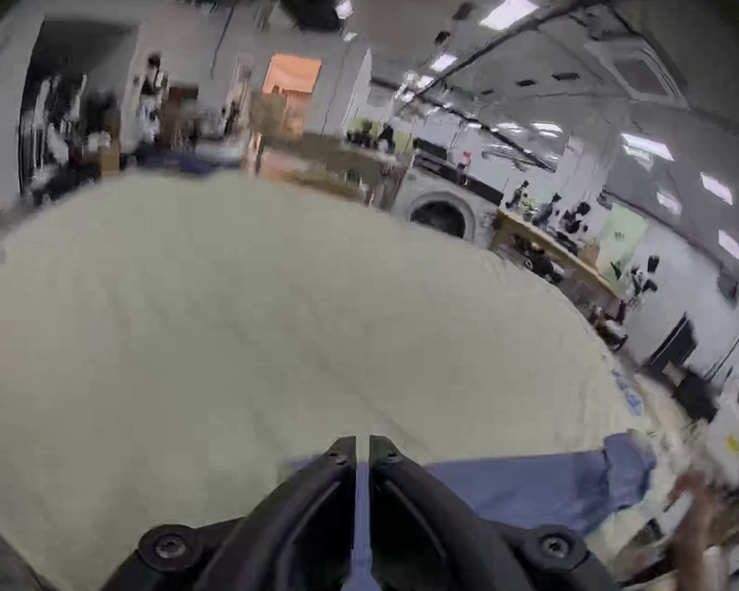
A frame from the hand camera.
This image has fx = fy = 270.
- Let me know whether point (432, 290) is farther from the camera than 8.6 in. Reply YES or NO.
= YES
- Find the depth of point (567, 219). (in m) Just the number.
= 3.62
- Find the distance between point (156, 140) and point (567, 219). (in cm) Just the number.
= 604
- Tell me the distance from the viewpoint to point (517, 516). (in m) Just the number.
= 0.18
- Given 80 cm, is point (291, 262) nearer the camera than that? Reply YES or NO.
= YES
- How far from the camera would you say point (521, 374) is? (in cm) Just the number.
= 41
